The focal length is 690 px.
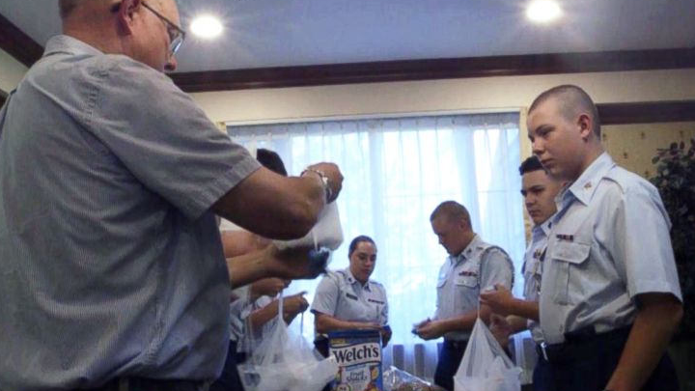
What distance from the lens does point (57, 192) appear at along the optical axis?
2.96 feet

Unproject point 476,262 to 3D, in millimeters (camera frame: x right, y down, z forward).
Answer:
(637, 329, 3388)

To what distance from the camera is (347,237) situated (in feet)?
16.2

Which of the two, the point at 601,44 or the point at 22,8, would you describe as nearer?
the point at 22,8

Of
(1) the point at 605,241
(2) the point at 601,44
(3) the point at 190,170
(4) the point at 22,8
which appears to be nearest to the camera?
(3) the point at 190,170

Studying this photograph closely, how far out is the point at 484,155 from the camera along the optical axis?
4872 millimetres

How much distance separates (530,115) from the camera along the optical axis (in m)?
1.72

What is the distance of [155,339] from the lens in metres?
0.88

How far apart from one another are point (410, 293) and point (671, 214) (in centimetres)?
174

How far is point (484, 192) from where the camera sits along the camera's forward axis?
4.82m

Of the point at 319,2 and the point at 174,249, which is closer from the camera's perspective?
the point at 174,249

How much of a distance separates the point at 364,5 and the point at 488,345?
8.07 feet

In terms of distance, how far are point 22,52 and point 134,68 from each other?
12.5ft

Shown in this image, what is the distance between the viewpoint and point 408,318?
4681 millimetres

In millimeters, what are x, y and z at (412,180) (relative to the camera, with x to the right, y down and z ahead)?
(464, -109, 4904)

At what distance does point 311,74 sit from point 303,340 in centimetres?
299

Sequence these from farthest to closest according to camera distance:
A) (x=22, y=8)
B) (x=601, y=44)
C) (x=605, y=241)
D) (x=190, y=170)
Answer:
(x=601, y=44)
(x=22, y=8)
(x=605, y=241)
(x=190, y=170)

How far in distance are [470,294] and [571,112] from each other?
6.19 feet

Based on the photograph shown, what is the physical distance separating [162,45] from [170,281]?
40 centimetres

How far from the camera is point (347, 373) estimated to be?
2.11 metres

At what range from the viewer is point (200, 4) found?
3854 mm

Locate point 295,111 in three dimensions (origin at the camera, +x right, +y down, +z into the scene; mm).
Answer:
(-362, -593, 4937)
